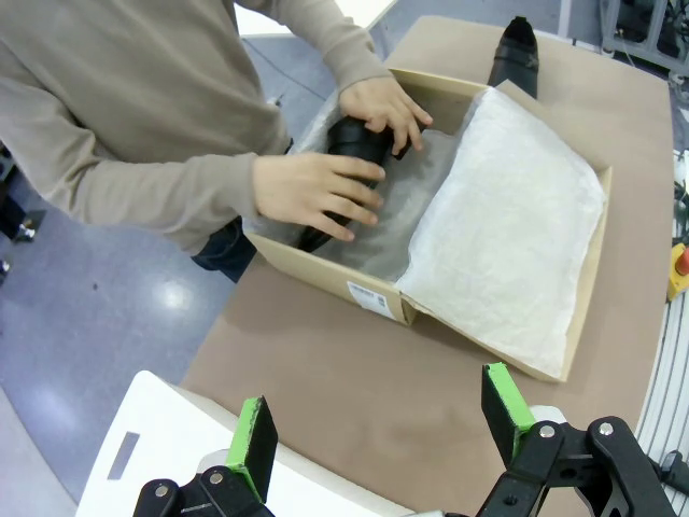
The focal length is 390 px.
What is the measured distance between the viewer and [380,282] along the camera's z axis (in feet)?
1.293

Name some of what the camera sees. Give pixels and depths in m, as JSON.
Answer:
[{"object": "box", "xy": [324, 275], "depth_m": 0.461}]

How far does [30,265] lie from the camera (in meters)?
2.250

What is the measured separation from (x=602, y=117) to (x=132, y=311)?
2.066 m

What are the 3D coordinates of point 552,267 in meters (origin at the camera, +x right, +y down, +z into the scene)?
(0.268, 0.004, 0.457)

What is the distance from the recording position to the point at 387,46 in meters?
1.105

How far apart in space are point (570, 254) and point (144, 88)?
613 millimetres

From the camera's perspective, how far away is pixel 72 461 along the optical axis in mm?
1543

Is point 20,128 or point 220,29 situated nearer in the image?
point 20,128

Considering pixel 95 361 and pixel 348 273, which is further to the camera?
pixel 95 361

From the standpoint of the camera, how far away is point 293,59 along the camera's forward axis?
227.4 centimetres

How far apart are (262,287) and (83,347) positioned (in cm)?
186.5

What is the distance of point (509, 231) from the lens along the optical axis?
1.442 ft

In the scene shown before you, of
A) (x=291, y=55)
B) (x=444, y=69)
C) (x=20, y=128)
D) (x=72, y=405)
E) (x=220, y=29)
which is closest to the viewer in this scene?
(x=20, y=128)

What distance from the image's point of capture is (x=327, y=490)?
1.015 ft

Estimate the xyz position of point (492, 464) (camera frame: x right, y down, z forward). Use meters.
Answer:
(0.175, 0.237, 0.400)

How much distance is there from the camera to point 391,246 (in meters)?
0.550

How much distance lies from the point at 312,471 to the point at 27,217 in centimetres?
336.3
